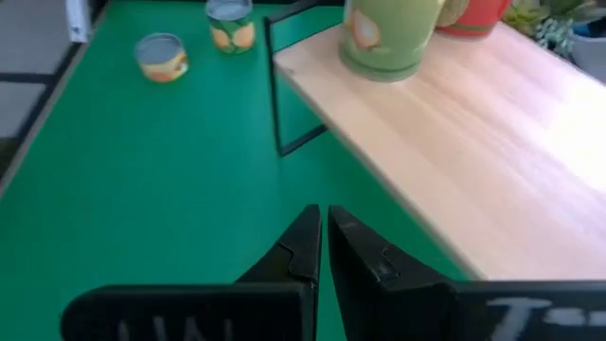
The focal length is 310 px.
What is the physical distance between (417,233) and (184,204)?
0.257 meters

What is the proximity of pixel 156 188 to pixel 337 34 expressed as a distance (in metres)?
0.256

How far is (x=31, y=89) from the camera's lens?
430 mm

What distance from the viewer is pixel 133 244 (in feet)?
1.049

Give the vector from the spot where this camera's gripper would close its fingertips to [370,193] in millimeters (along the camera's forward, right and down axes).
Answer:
(244, 66, 6)

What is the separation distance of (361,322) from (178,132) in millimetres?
375

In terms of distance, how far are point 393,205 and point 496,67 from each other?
6.52 inches

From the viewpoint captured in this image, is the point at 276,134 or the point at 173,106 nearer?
the point at 276,134

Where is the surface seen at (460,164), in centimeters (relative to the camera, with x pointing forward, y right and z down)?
(20.4, 10.4, -0.5)

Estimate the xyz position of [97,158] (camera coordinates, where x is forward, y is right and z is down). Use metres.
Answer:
(0.373, -0.251, -0.016)

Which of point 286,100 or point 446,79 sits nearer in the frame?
point 446,79

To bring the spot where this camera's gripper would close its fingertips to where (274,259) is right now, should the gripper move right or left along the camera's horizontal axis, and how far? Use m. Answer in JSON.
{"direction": "left", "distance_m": 0.017}

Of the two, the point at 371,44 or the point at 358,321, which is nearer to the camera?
the point at 358,321

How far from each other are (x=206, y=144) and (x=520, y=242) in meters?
0.331

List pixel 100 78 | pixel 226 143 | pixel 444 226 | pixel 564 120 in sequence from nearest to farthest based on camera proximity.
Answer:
pixel 444 226 < pixel 564 120 < pixel 226 143 < pixel 100 78

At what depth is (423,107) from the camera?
0.228 meters

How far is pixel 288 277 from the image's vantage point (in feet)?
0.199

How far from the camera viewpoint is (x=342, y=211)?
0.100m

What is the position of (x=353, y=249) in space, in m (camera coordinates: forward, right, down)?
(0.076, 0.012, 0.019)

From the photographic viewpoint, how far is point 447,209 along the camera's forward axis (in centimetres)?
18.8

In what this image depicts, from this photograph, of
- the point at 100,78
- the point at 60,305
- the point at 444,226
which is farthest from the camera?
the point at 100,78

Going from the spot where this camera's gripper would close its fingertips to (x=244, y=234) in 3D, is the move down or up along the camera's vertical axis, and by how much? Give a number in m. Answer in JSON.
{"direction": "down", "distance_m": 0.048}

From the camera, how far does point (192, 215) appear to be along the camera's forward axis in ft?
1.107

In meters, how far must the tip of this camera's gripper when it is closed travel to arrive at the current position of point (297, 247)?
0.038

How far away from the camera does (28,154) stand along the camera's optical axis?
0.374 m

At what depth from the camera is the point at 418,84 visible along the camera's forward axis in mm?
240

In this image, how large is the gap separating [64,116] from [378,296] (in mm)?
488
